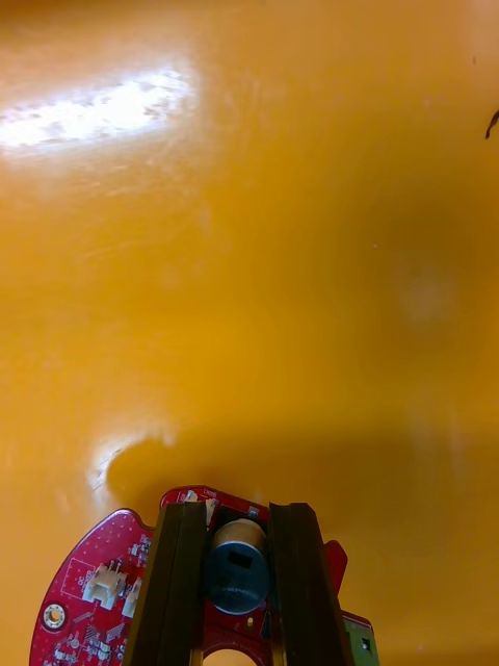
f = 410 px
For this image, is the camera closer to pixel (x=205, y=412) or not, when compared with pixel (x=269, y=72)? Reply YES or NO.

NO

Is pixel (x=28, y=269) out past 5 inches from the camera? Reply YES or NO.

NO

What is the direct line distance between pixel (x=347, y=305) and pixel (x=28, y=269) (inches)? Tell me briefly.

As the crow flies, pixel (x=347, y=305) to pixel (x=28, y=269) is 3.2 inches.

